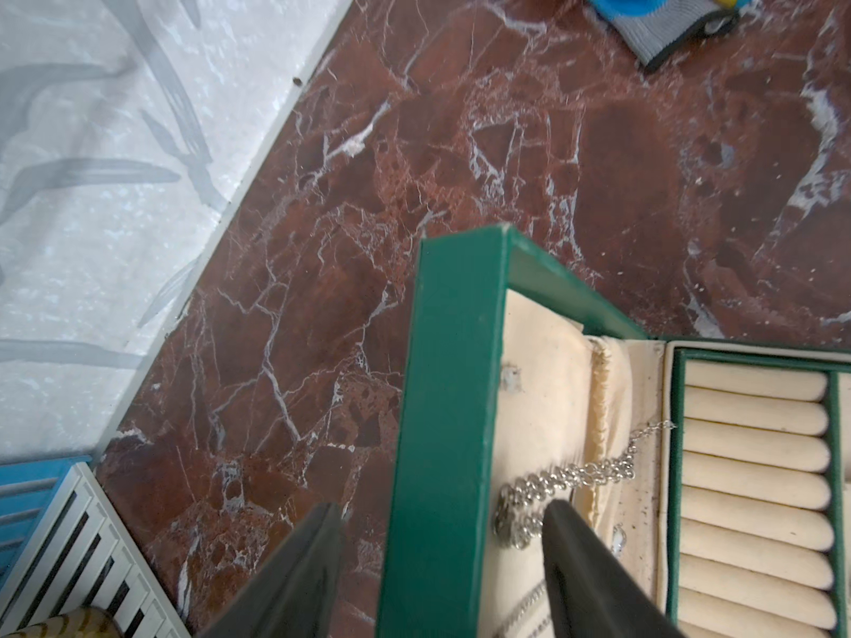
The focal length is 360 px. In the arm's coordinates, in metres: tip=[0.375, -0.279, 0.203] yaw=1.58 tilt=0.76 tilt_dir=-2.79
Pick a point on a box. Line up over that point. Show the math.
Box: at (443, 359)
Going straight down, the gripper lands at: (439, 519)
Error right in the picture ≈ 0.005 m
Error up in the picture ≈ 0.038 m
Picture right, in the arm's axes = (cos(yaw), sin(yaw)) = (cos(1.58), sin(1.58)) = (-0.009, 1.000)
Picture up, in the arm's axes = (-sin(yaw), cos(yaw)) = (-1.000, -0.009)
Move = error right × picture right + error up × picture up = 0.005 × (-0.009, 1.000) + 0.038 × (-1.000, -0.009) = (-0.038, 0.005) m
New position = tip + move = (0.375, -0.279) + (-0.038, 0.005) = (0.337, -0.274) m
Distance to move = √((-0.038)² + 0.005²) = 0.038 m
Lined up already (within 0.02 m)? 0.038 ≥ 0.02, so no
